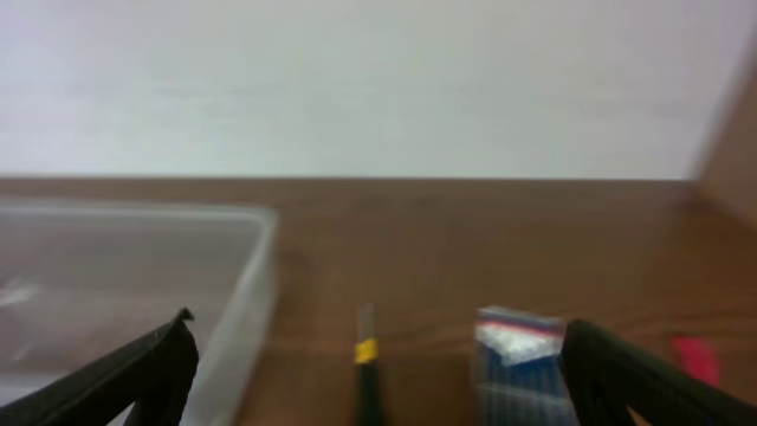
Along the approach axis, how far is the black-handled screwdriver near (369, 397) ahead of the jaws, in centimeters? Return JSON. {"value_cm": 14.7}
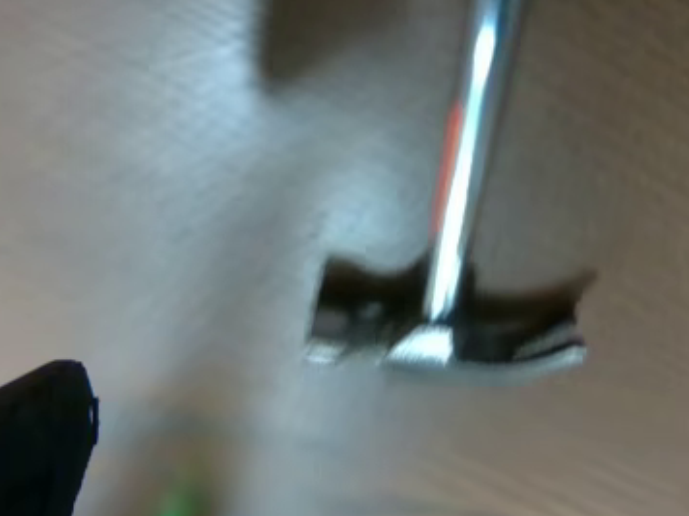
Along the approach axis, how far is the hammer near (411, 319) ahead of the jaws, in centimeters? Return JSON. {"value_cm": 5.5}
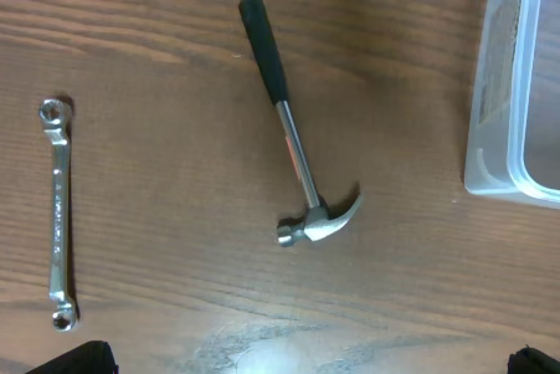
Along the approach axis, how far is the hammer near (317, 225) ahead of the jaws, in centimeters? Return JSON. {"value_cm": 18.4}
